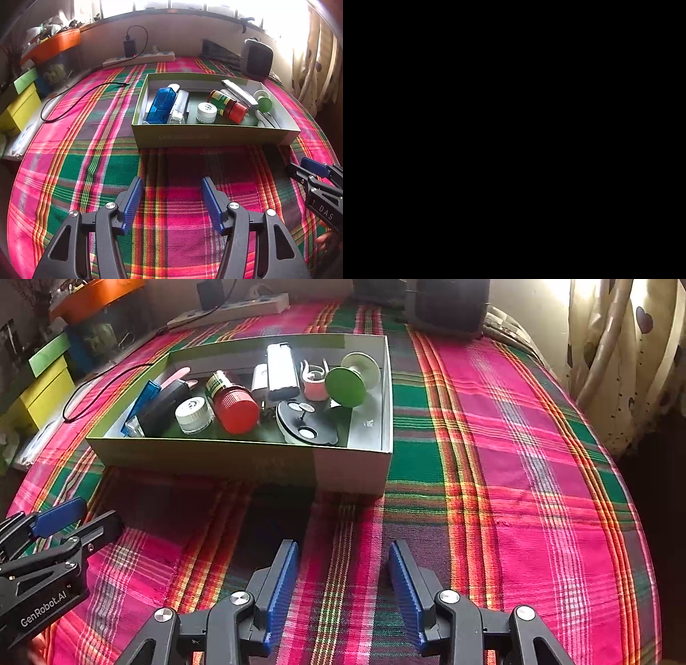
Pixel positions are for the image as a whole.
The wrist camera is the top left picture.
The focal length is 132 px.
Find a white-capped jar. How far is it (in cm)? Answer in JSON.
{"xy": [206, 112], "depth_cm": 16.2}
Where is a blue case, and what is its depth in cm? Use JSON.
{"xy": [160, 106], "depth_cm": 15.8}
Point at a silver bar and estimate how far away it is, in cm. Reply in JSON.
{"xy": [240, 92], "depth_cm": 18.2}
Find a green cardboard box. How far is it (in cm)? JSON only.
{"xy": [214, 134], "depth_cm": 13.3}
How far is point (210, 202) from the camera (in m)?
0.088
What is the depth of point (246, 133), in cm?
13.2
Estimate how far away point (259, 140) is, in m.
0.140
